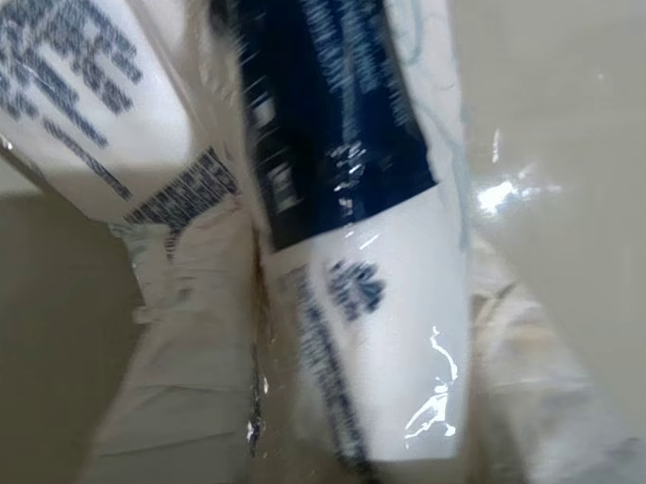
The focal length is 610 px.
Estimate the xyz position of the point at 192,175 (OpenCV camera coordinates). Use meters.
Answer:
(-0.025, -0.013, 0.114)

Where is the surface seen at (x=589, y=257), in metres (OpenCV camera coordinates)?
(0.074, 0.004, 0.175)

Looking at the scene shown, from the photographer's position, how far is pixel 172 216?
0.392 feet

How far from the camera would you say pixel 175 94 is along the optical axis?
10.8 centimetres

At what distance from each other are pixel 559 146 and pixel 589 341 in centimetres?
5.5

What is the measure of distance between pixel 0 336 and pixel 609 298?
162 mm

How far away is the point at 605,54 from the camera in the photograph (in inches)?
7.00

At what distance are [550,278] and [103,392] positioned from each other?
0.401 ft

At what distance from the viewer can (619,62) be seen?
0.179 m

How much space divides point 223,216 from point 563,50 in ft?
0.379

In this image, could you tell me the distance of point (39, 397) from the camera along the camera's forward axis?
0.468 ft

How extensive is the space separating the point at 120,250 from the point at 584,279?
0.413 feet

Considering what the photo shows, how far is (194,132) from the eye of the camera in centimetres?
11.0

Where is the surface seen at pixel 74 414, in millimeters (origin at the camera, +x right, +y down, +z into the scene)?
(-61, 42, 144)

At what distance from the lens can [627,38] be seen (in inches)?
7.07

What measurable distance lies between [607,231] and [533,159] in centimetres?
3.0

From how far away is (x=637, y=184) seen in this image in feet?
0.586

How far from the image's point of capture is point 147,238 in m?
0.126
